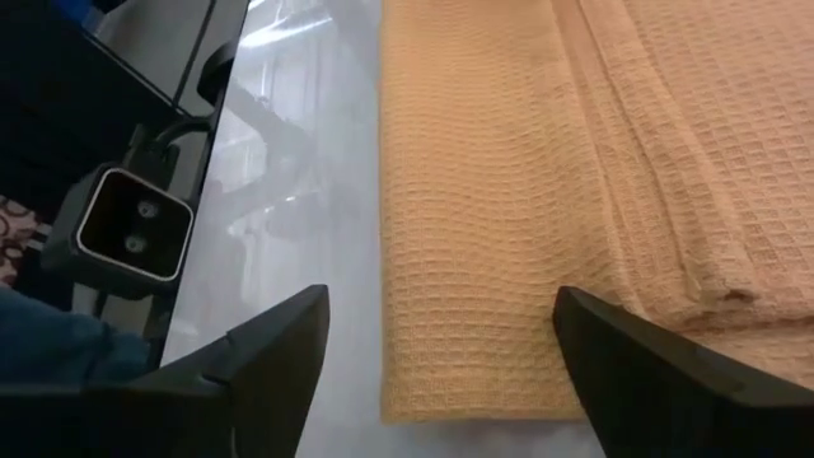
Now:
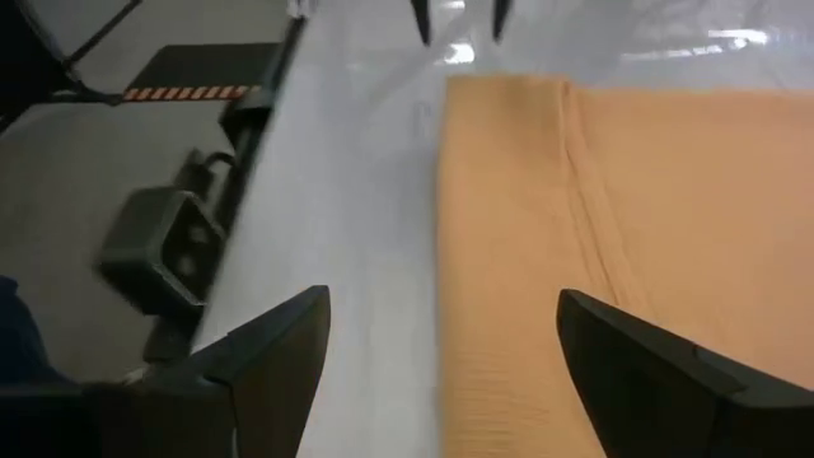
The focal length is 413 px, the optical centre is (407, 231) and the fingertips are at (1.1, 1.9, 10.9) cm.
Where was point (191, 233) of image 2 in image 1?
[141, 209]
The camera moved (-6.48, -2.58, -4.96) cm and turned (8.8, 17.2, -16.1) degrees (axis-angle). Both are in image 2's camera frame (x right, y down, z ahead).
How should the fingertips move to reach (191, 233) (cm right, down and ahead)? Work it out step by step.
Same point in image 1: (141, 209)
Lens distortion: small
Corrected for the turn = (141, 209) rotated by (-8.8, -17.2, 16.1) degrees = (-63, 161)
Parallax in x = -63 - 191 = -254 px
Pixels from centre = -63 - 407 = -470 px
Depth = (focal length * move right - pixels from centre * move ahead) / parallax = (413 * (-6.48) - (-470) * (-4.96)) / (-254) = (-2676.24 - 2331.2) / (-254) = -5007.44 / (-254) = 19.7 cm
Right of the camera = (x - centre x) * depth / focal length = (191 - 407) * 19.7 / 413 = -10.3 cm
Down from the camera = (y - centre y) * depth / focal length = (233 - 231) * 19.7 / 413 = 0.1 cm
Offset = (right, down, depth) - fingertips = (-10.3, 0.1, 19.7) - (1.1, 1.9, 10.9) = (-11.4, -1.8, 8.8) cm
Would the fingertips close on that exact spot? no
